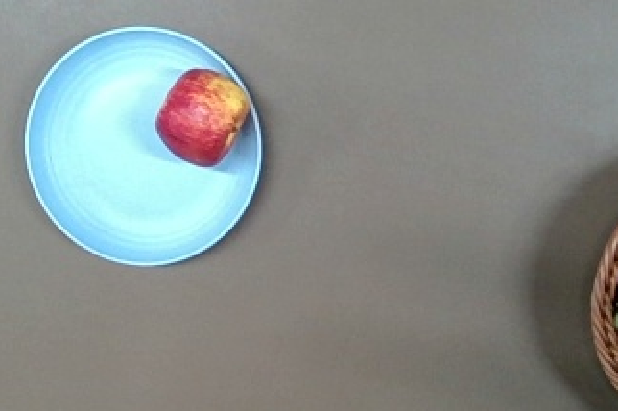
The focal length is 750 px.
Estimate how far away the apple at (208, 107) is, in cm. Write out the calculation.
Actual span ≈ 7.4 cm
Edges: (178, 157), (228, 75)
Span in the image = sqrt((228 - 178)^2 + (157 - 75)^2) = 96 px
Distance = focal length * actual span / span in the image = 750 * 7.4 / 96 = 57.8 cm
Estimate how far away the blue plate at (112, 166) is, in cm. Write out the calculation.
Actual span ≈ 19.8 cm
Edges: (143, 27), (143, 264)
Span in the image = 264 - 27 = 237 px
Distance = focal length * actual span / span in the image = 750 * 19.8 / 237 = 62.7 cm
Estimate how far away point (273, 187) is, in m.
0.65
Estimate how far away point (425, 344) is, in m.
0.66
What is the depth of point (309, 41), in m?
0.62
